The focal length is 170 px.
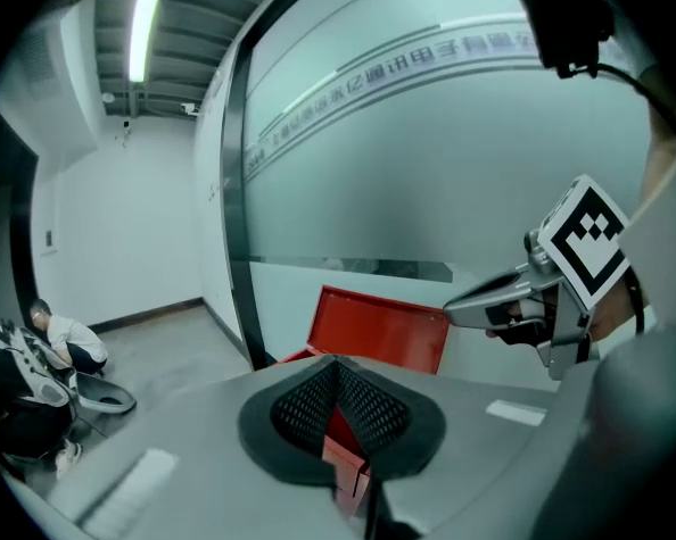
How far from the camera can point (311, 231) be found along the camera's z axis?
59.4cm

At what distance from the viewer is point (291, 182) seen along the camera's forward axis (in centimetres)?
61.4

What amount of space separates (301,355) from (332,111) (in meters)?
0.792

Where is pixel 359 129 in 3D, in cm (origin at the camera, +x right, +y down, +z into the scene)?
(6.3, -40.7, 41.2)

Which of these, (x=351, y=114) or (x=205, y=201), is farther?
(x=205, y=201)

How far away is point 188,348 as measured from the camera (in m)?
1.338

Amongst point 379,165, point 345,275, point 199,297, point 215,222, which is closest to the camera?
point 379,165

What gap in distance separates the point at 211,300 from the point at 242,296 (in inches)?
56.86

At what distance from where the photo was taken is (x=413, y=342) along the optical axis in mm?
372

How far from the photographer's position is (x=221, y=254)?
119.7 cm

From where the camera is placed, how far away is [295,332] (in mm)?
782

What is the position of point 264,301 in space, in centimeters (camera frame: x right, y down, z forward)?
(-42.2, 18.4, 93.1)

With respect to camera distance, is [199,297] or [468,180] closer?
[468,180]

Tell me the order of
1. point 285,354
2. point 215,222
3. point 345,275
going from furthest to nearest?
point 215,222, point 285,354, point 345,275

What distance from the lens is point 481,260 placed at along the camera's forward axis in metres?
0.304

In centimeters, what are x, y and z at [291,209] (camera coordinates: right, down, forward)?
(-18.1, -23.8, 64.1)

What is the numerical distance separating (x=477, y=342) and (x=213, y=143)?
2.110m

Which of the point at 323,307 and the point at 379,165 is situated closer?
the point at 379,165

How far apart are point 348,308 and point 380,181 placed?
1.185 ft

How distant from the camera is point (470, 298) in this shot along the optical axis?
0.148m

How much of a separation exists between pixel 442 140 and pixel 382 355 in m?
0.539

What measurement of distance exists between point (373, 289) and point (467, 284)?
0.235 metres

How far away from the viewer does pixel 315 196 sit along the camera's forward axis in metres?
0.550
